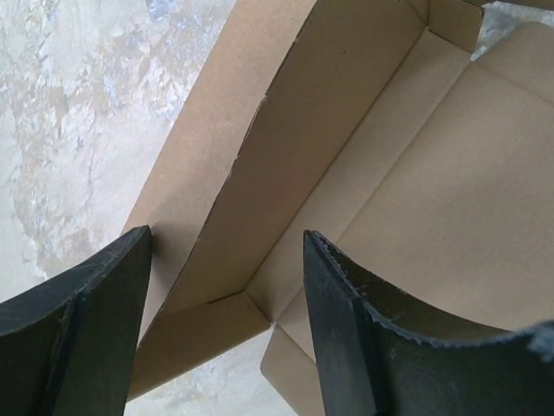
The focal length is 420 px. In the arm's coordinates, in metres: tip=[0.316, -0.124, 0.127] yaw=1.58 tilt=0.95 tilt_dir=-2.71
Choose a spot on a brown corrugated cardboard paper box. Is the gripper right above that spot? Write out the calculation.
Brown corrugated cardboard paper box: at (342, 116)
Where the gripper would land: (227, 237)
Offset right in the picture ≈ 0.016 m
Offset up in the picture ≈ 0.051 m
Picture right, in the arm's axes = (cos(yaw), sin(yaw)) = (cos(1.58), sin(1.58)) = (-0.009, 1.000)
Picture up, in the arm's axes = (-sin(yaw), cos(yaw)) = (-1.000, -0.009)
Move = offset right × picture right + offset up × picture up = 0.016 × (-0.009, 1.000) + 0.051 × (-1.000, -0.009) = (-0.051, 0.016) m
Target = tip + move = (0.316, -0.124) + (-0.051, 0.016) = (0.265, -0.108) m
Length of the move = √((-0.051)² + 0.016²) = 0.053 m
Lined up (within 0.02 m)? 0.053 ≥ 0.02, so no
